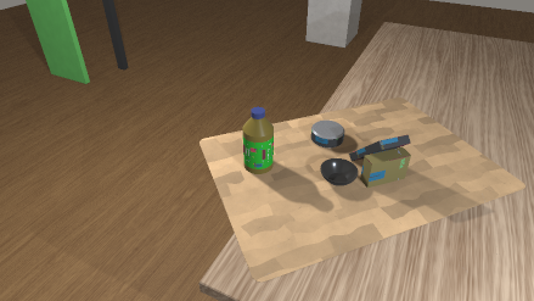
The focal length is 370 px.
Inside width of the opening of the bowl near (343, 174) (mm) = 80 millimeters
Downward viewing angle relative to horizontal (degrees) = 37 deg
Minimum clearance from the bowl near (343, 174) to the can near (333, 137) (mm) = 73 millimeters
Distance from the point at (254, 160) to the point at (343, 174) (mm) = 207 millimeters
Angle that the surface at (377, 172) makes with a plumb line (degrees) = 0 deg
